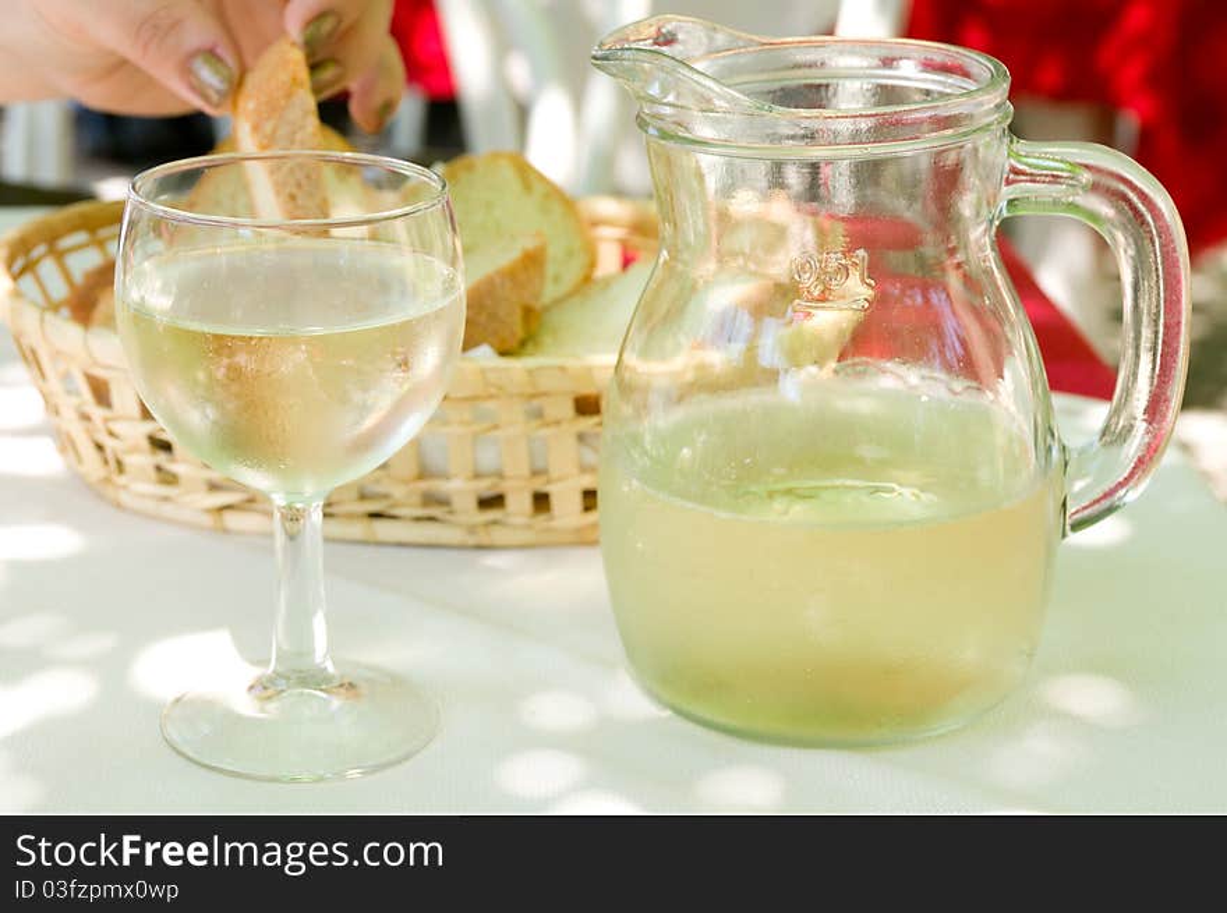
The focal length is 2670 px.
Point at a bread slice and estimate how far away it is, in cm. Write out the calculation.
Location: (280, 128)
Opposite edges: (271, 45), (290, 218)
Apparent span = sqrt((290 - 271)**2 + (218 - 45)**2) = 174 px
Physical span ~ 5.3 cm
Distance from the camera = focal length * physical span / apparent span = 2670 * 5.3 / 174 = 81.3 cm
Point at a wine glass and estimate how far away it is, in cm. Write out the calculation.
Location: (294, 403)
Opposite edges: (283, 152), (306, 777)
Apparent span = sqrt((306 - 283)**2 + (777 - 152)**2) = 625 px
Physical span ~ 15.0 cm
Distance from the camera = focal length * physical span / apparent span = 2670 * 15.0 / 625 = 64.1 cm
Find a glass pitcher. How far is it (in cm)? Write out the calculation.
Location: (855, 385)
Opposite edges: (838, 742), (872, 45)
Apparent span = sqrt((872 - 838)**2 + (742 - 45)**2) = 698 px
Physical span ~ 17.2 cm
Distance from the camera = focal length * physical span / apparent span = 2670 * 17.2 / 698 = 65.8 cm
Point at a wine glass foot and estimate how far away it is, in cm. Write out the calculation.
Location: (304, 726)
Opposite edges: (162, 732), (438, 718)
Apparent span = sqrt((438 - 162)**2 + (732 - 718)**2) = 276 px
Physical span ~ 7.0 cm
Distance from the camera = focal length * physical span / apparent span = 2670 * 7.0 / 276 = 67.7 cm
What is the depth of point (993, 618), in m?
0.66
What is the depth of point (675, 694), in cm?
67.6
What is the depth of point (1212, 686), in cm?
70.2
